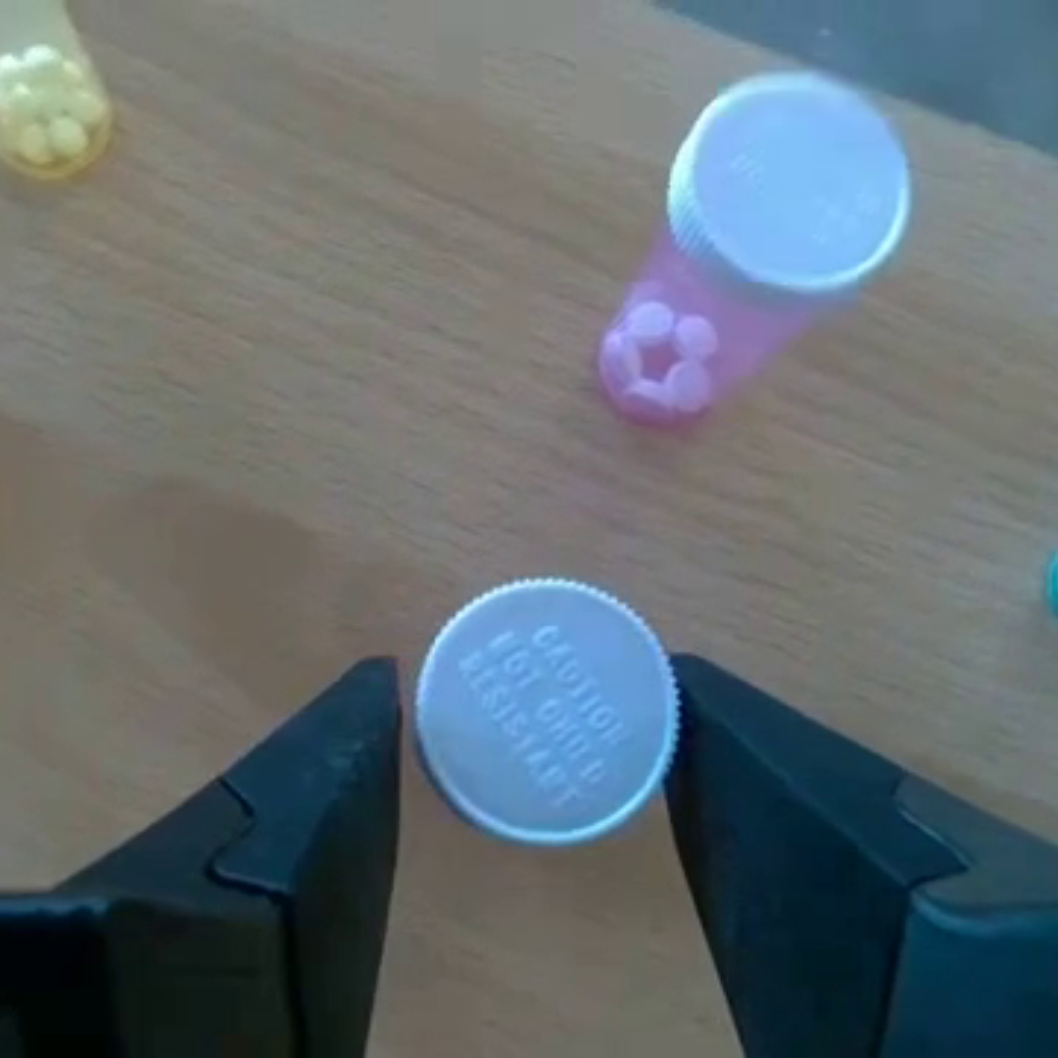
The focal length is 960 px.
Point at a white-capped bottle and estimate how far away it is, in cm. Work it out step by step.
Position in the image: (545, 709)
Edge pixels: (545, 580), (545, 844)
Size in the image = 844 − 580 = 264 px
Real size ≈ 2.5 cm
Depth = focal length × real size / size in the image = 960 × 2.5 / 264 = 9.1 cm
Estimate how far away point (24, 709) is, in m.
0.152
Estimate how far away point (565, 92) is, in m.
0.176
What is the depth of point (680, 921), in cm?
15.3
